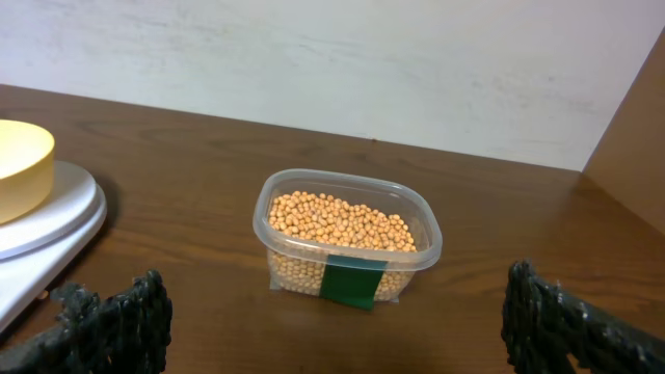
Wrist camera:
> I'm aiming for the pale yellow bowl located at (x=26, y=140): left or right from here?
left
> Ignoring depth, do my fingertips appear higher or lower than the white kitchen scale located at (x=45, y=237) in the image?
Lower
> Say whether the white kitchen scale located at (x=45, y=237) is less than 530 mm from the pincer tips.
Yes
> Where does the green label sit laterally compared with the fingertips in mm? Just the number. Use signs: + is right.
17
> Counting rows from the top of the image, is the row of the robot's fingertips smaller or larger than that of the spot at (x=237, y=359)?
Smaller
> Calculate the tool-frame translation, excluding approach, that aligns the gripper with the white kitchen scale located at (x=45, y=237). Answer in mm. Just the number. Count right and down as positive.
[-225, 75]
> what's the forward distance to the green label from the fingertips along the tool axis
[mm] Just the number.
143
